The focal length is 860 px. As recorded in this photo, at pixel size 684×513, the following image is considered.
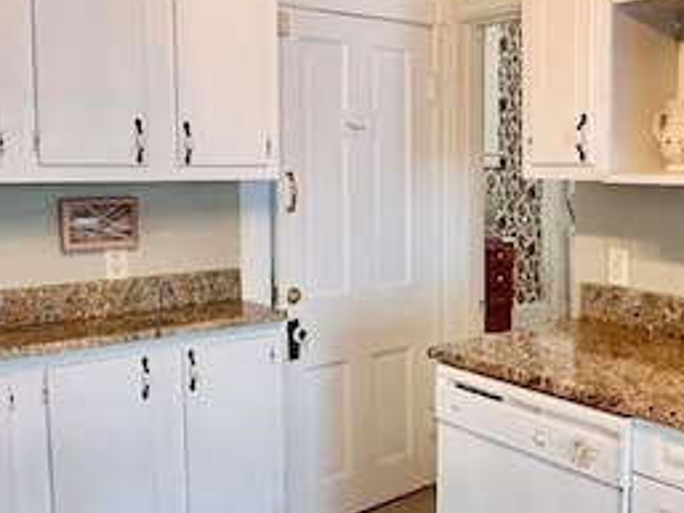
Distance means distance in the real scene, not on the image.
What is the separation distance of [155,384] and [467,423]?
1002mm

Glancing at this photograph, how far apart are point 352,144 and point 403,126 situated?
10.1 inches

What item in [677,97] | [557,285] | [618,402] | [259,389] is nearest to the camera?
[618,402]

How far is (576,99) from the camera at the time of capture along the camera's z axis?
2.37m

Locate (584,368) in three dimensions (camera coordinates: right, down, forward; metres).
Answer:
(0.62, 0.28, 2.13)

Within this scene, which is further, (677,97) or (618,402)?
(677,97)

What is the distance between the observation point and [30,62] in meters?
2.56

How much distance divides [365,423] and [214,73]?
1.59 meters

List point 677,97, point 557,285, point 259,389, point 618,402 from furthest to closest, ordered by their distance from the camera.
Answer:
point 557,285 → point 259,389 → point 677,97 → point 618,402

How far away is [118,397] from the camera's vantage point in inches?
106

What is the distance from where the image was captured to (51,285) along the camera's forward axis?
291 cm

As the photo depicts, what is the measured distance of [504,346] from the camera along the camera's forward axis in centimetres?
239

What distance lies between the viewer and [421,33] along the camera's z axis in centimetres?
355

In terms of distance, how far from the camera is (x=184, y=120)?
9.24 feet

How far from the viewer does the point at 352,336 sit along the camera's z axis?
3.52 m

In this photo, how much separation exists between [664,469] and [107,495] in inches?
65.5

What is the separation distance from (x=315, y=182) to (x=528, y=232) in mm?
2587

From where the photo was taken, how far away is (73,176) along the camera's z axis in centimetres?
266

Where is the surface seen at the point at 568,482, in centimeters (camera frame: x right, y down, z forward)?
(54, 54, 201)

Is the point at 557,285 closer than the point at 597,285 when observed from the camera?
No

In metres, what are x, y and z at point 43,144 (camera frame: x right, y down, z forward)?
(-0.84, -0.32, 2.60)

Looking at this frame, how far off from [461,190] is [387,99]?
1.78 feet
